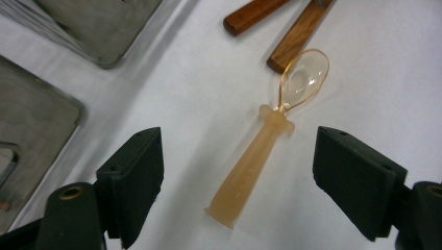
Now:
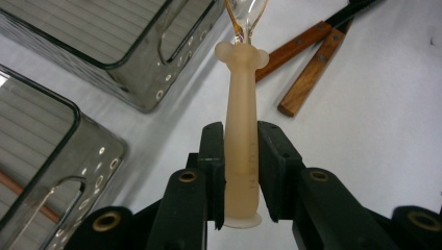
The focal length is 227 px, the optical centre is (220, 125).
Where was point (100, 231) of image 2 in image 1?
on the gripper
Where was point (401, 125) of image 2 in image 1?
[407, 84]
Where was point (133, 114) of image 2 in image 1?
[91, 69]
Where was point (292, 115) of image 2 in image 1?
[283, 70]
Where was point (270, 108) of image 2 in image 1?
[258, 63]
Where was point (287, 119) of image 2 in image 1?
[277, 75]
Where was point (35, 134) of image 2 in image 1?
out of view
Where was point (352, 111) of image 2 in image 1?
[353, 68]
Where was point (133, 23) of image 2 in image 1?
out of view
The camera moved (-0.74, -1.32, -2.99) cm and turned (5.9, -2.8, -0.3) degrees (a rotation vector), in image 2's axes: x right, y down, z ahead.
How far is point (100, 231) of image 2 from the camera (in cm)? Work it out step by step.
Same point in image 1: it moves with the camera, so can't triangulate
Depth ≈ 5.3 cm
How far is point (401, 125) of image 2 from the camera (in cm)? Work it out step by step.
Same point in image 1: (407, 84)
Lens distortion: small
With the camera's turn undone = (407, 84) rotated by (-5.9, 2.8, 0.3) degrees = (424, 108)
Shift in x = 424 - 401 = 23 px
Pixels from centre = 424 - 220 = 204 px
Depth = (focal length × move right - pixels from centre × move ahead) / shift = (227 × (-0.74) - 204 × (-2.99)) / 23 = (-167.98 - (-609.96)) / 23 = 441.98 / 23 = 19.2 cm
